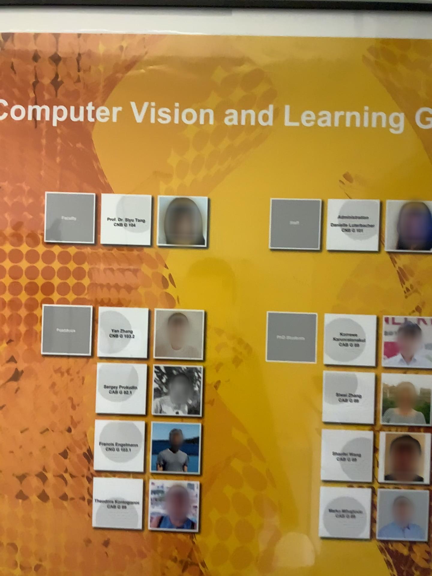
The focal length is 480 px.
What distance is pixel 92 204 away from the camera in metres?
0.72

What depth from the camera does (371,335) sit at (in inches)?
28.0

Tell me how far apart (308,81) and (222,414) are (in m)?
0.51

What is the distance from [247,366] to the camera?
28.2 inches

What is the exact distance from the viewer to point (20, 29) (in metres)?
0.73

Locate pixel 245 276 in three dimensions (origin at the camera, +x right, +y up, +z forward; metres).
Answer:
(0.04, 0.01, 0.72)

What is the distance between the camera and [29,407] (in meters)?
0.73

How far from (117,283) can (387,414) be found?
44cm

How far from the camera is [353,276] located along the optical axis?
0.71 metres

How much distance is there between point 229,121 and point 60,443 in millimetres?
546

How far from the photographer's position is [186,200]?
72cm

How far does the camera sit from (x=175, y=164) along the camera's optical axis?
72 centimetres

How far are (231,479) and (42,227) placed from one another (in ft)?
1.55

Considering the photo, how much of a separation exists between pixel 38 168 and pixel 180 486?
52 cm

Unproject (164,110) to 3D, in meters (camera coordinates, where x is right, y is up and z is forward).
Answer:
(-0.08, 0.26, 0.72)

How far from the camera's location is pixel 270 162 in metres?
0.72

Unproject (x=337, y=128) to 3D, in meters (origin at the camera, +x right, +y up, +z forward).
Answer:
(0.18, 0.23, 0.71)

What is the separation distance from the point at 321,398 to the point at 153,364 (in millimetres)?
257
